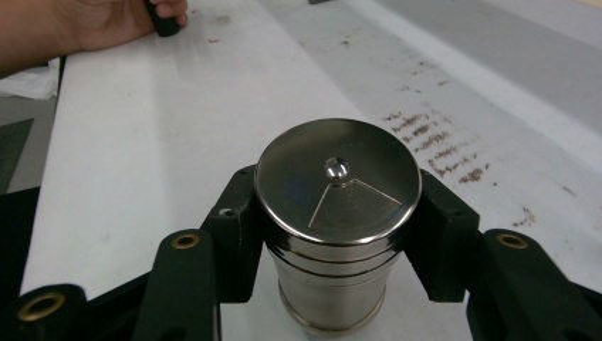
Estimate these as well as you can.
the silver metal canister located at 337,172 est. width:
4 cm
